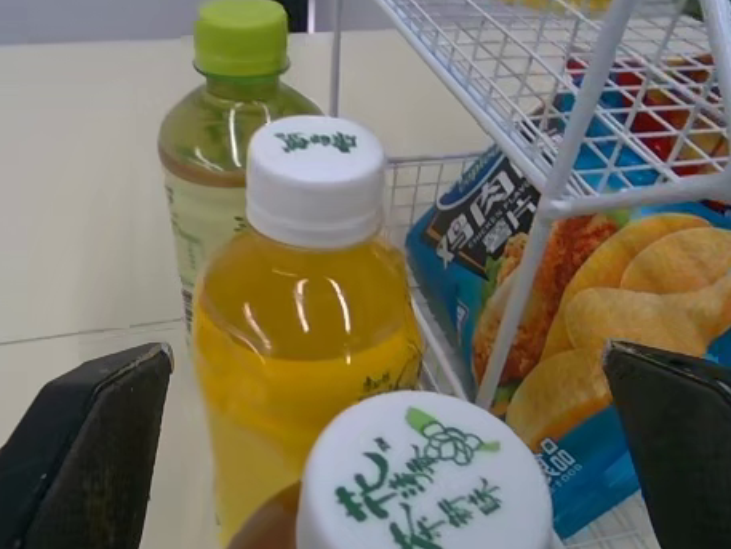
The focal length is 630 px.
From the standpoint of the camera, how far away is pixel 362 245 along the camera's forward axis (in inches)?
5.45

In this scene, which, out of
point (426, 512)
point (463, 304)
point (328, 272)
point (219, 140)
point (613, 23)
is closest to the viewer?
point (426, 512)

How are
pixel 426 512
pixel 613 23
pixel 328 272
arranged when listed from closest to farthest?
pixel 426 512, pixel 613 23, pixel 328 272

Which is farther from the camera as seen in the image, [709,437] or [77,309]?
[77,309]

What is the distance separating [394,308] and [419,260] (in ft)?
0.520

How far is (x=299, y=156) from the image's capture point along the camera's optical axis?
130mm

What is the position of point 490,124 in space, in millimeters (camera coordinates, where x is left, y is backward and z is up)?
(-31, -163, 38)

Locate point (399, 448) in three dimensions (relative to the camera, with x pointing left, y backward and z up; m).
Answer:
(-0.004, -0.074, -0.021)

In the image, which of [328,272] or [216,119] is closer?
[328,272]

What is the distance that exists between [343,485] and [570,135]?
0.085 meters

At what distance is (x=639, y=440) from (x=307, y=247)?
2.81 inches

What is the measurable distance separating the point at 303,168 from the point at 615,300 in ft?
0.400

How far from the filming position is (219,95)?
206mm

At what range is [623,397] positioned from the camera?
98 mm

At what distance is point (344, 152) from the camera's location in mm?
132

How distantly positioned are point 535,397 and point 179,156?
0.145 meters

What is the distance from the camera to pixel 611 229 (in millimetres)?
211

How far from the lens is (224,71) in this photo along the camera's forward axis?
198 mm

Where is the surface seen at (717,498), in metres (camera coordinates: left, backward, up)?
(-0.041, -0.073, -0.026)

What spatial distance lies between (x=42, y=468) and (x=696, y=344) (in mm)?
184

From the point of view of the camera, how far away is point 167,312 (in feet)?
1.031

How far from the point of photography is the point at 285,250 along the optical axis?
0.136 meters

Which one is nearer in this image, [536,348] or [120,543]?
[120,543]
